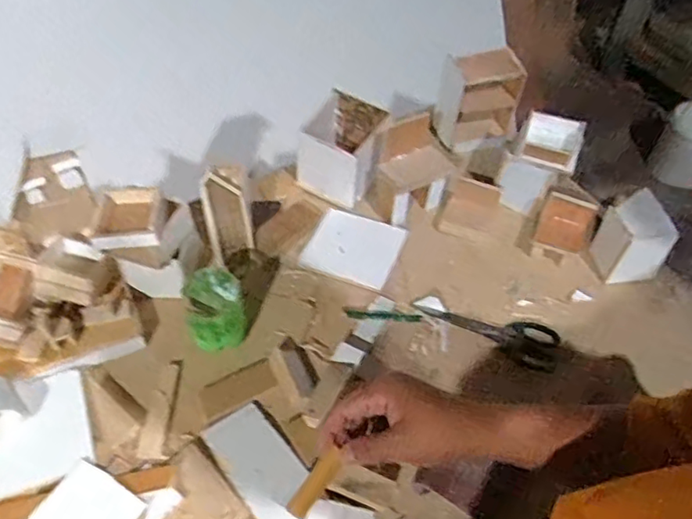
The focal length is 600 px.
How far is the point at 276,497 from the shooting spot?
1.652 ft

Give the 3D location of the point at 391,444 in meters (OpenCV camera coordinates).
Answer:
(0.033, 0.135, 0.432)

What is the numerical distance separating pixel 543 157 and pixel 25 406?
0.594 meters

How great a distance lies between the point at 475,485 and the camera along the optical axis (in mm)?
495

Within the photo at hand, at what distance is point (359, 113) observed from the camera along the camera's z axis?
0.746m

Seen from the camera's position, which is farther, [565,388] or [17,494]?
[565,388]

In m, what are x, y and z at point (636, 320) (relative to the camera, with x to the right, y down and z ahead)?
(0.312, 0.067, 0.658)

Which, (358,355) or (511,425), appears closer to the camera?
(511,425)

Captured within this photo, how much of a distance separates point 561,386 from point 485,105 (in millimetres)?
384

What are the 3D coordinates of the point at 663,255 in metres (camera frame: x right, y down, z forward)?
(0.338, -0.002, 0.659)

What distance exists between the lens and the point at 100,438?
53.4cm

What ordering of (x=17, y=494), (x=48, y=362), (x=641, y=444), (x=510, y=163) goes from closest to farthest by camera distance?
(x=641, y=444) < (x=17, y=494) < (x=48, y=362) < (x=510, y=163)

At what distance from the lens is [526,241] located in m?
0.709

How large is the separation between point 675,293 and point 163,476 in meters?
0.561

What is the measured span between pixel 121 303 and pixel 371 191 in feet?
1.088

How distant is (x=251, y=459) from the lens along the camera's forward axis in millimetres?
526

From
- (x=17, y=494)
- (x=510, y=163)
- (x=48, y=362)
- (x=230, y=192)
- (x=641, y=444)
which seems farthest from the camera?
(x=510, y=163)

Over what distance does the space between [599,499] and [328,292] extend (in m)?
0.363

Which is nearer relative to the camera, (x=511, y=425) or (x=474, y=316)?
(x=511, y=425)

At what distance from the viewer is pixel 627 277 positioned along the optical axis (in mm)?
676

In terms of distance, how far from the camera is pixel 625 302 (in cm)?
66.9

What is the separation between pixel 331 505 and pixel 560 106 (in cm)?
57.7

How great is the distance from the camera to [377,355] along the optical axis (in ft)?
2.006
